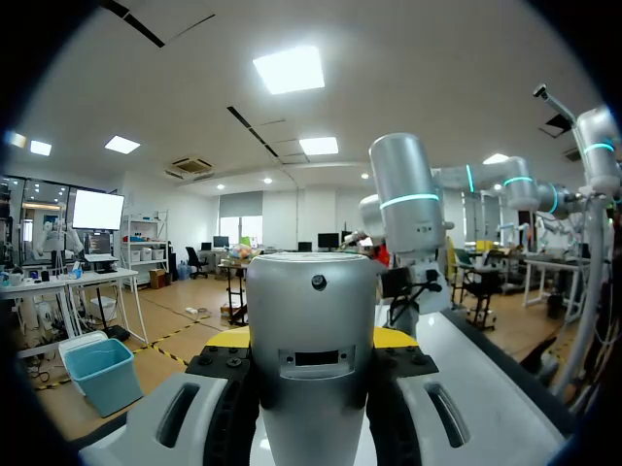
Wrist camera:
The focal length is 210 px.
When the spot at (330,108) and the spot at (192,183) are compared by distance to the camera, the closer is the spot at (330,108).
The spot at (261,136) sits 9.2 ft from the camera.
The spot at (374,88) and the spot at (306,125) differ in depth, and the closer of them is the spot at (374,88).
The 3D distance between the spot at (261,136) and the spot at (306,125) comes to 2.4 ft.
